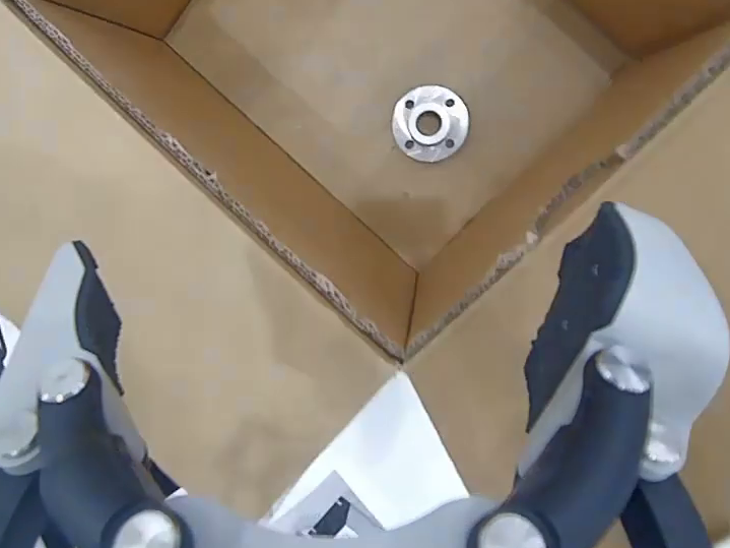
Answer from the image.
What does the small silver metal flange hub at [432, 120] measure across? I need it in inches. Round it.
2 in.
